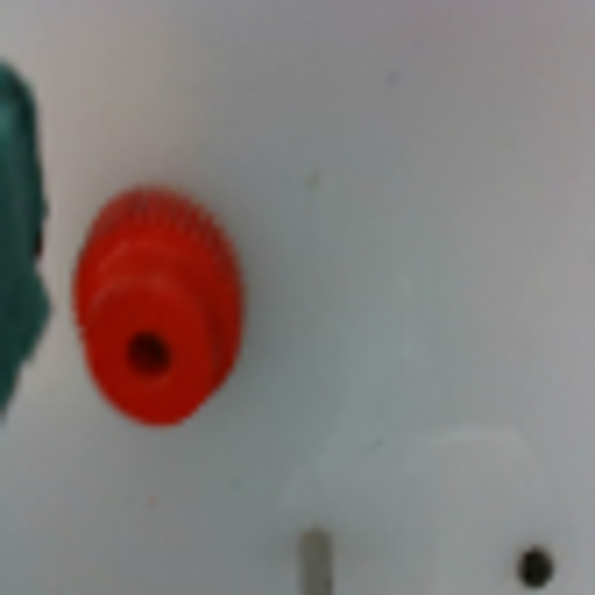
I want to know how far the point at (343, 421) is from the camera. Maybe 30.4 cm.
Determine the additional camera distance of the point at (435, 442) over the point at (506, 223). Approximately 4.7 cm.
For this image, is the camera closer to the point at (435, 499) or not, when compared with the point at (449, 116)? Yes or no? No
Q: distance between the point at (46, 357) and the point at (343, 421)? Best guess: 17.3 cm.
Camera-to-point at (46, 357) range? Close to 28.2 cm.
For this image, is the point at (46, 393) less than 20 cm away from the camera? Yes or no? No
